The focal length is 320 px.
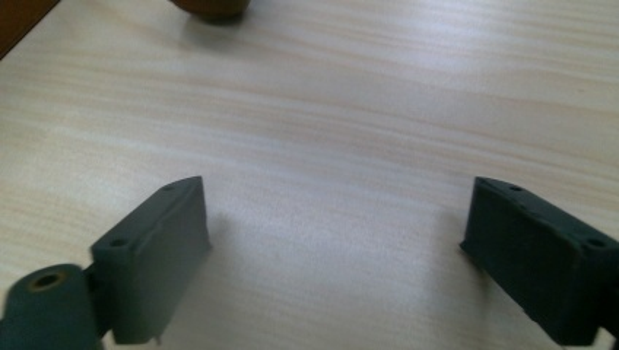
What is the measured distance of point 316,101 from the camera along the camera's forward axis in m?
0.127

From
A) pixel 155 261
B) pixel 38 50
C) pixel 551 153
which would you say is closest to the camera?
pixel 155 261

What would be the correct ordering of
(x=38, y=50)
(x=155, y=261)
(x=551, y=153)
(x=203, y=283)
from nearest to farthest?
(x=155, y=261) < (x=203, y=283) < (x=551, y=153) < (x=38, y=50)

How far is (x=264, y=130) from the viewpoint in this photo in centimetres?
12.1

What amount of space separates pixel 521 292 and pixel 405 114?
74mm

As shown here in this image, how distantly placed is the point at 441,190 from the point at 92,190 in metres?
0.121

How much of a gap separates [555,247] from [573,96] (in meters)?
0.101

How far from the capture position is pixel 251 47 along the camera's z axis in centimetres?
14.0

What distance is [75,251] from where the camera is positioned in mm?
100

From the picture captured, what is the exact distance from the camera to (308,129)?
0.121m

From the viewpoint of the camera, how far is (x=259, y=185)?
0.111 metres

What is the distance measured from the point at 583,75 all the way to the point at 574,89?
0.034ft

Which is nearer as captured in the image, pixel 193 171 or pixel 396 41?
pixel 193 171

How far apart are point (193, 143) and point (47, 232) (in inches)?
2.15

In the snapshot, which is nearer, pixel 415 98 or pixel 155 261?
pixel 155 261

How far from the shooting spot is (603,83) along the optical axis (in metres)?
0.132

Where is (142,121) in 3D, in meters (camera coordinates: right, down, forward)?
(-0.064, -0.020, 0.122)

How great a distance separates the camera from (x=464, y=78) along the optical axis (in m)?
0.133

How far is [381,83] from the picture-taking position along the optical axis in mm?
131

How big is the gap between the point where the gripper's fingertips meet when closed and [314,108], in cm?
3.6

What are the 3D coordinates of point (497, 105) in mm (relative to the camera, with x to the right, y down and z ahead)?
(75, -28, 126)

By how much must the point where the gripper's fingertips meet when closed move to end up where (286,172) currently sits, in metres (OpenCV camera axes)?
(-0.017, -0.007, 0.001)

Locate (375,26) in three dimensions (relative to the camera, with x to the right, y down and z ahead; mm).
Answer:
(31, -68, 146)

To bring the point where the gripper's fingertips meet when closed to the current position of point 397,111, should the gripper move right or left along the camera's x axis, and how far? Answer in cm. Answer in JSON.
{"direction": "right", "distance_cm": 2.6}

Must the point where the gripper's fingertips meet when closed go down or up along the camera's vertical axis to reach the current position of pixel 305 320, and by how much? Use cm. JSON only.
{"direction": "down", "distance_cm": 3.6}

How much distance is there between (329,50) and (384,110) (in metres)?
0.039
